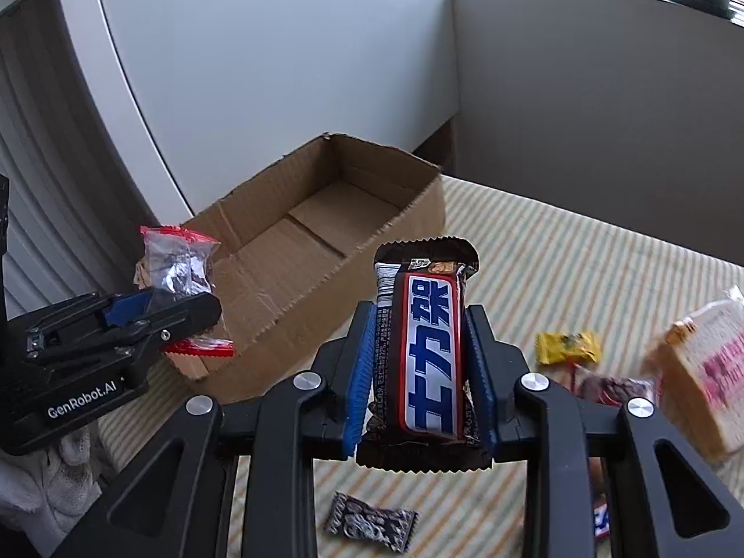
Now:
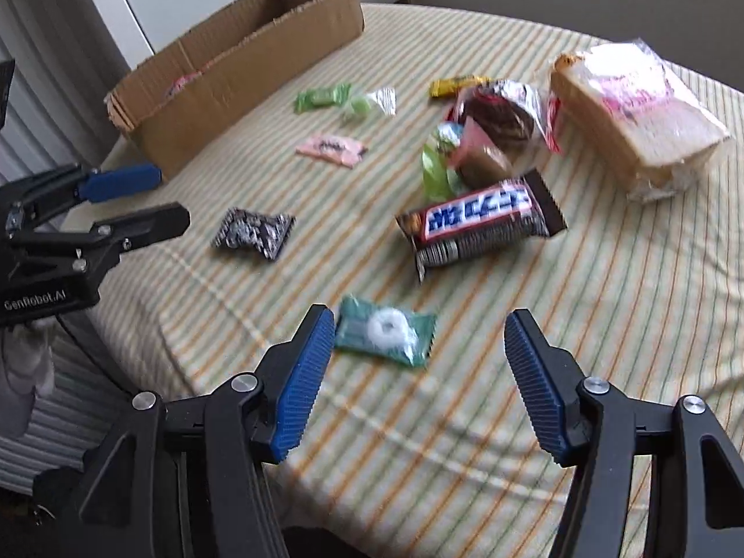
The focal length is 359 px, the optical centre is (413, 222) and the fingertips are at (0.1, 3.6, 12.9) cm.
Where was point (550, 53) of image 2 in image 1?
[645, 284]
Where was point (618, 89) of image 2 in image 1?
[717, 368]
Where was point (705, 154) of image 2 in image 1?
out of view
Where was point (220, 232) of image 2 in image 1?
[332, 517]
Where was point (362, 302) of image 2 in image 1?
out of view
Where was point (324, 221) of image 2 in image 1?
[448, 517]
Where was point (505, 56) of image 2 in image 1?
[604, 290]
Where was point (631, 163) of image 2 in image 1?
[716, 447]
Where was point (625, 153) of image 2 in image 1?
[713, 438]
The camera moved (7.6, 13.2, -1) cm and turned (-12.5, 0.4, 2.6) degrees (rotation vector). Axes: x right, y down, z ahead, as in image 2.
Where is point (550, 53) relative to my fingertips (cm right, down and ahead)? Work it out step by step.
Match in image 1: (645, 284)
Lens distortion: too large to triangulate
Depth ≈ 26.9 cm
Right of the camera ≈ 11.9 cm
Down from the camera ≈ -14.5 cm
Offset = (right, down, depth) - fingertips = (11.9, -14.5, 26.9) - (0.1, 3.6, 12.9) = (11.8, -18.1, 14.0) cm
Between the fingers? no
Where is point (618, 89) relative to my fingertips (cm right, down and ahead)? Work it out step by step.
Match in image 1: (717, 368)
Lens distortion: too large to triangulate
Depth ≈ 18.1 cm
Right of the camera ≈ 12.4 cm
Down from the camera ≈ -8.0 cm
Offset = (right, down, depth) - fingertips = (12.4, -8.0, 18.1) - (0.1, 3.6, 12.9) = (12.3, -11.6, 5.2) cm
Between the fingers? no
